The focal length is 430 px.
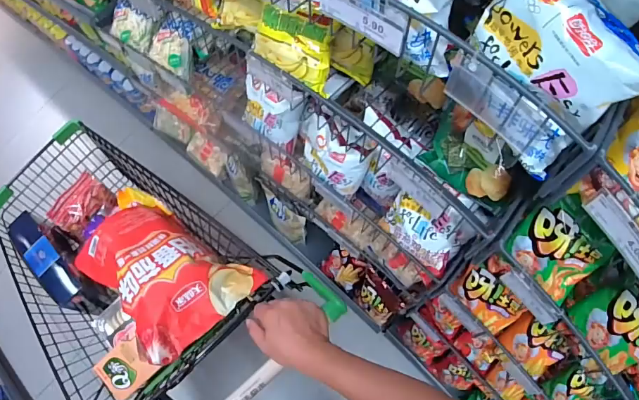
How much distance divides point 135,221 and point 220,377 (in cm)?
65.8

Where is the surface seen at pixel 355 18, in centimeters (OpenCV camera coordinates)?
(4.6, -18.9, 42.5)

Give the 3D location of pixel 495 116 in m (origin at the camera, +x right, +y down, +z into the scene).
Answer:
(0.175, -0.085, 0.396)

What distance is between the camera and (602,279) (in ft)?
1.823

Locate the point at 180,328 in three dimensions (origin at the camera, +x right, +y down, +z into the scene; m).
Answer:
(-0.262, 0.243, 0.767)

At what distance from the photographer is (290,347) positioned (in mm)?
556

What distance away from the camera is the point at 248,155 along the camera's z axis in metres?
1.358

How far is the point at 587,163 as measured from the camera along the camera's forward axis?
1.082ft

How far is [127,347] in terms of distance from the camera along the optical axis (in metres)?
0.830

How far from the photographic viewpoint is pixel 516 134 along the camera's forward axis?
0.391 meters

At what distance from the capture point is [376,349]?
55.51 inches

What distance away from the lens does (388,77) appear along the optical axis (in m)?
0.786

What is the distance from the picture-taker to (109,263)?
2.758 ft
